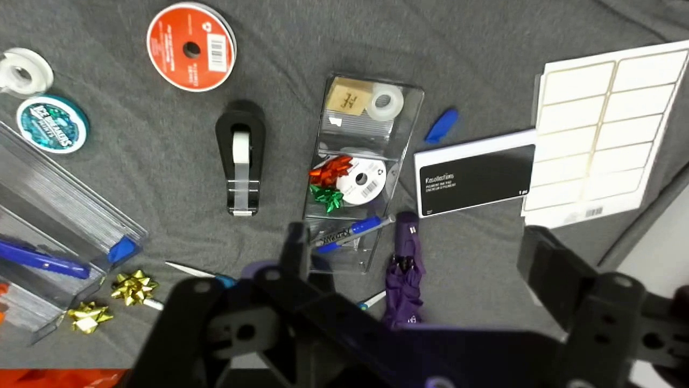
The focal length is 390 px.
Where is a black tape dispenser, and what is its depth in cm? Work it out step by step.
Location: (258, 150)
Edges: (240, 99), (240, 216)
Span in pixels = 216 - 99 = 117 px
Real span ≈ 16.5 cm
Depth = focal length · real span / span in pixels = 390 · 16.5 / 117 = 55.0 cm
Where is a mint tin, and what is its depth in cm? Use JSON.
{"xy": [52, 124], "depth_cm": 51.1}
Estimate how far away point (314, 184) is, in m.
0.571
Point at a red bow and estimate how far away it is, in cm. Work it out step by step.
Location: (331, 170)
Edges: (312, 185), (352, 162)
Span in pixels = √((352 - 312)² + (185 - 162)²) = 46 px
Real span ≈ 6.6 cm
Depth = focal length · real span / span in pixels = 390 · 6.6 / 46 = 56.0 cm
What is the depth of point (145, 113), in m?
0.535
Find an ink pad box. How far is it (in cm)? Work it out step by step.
Location: (479, 180)
Edges: (416, 185), (532, 162)
Span in pixels = √((532 - 416)² + (185 - 162)²) = 118 px
Real span ≈ 19.7 cm
Depth = focal length · real span / span in pixels = 390 · 19.7 / 118 = 65.1 cm
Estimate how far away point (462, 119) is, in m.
0.602
